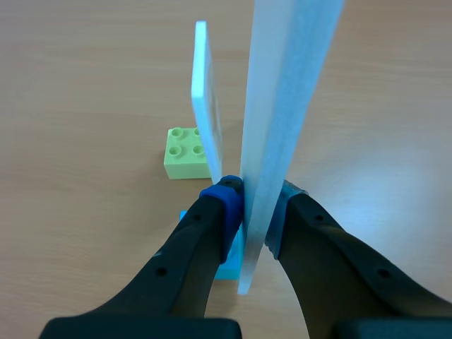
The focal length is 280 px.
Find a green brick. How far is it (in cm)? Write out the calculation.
Pixel: (186, 160)
Opposite edges: (185, 128), (187, 178)
Apparent span = √((187 - 185)² + (178 - 128)²) = 50 px
True span ≈ 3.5 cm
Distance = focal length × true span / apparent span = 280 × 3.5 / 50 = 19.6 cm
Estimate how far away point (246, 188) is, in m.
0.111
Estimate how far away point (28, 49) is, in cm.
28.8
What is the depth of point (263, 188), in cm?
8.1
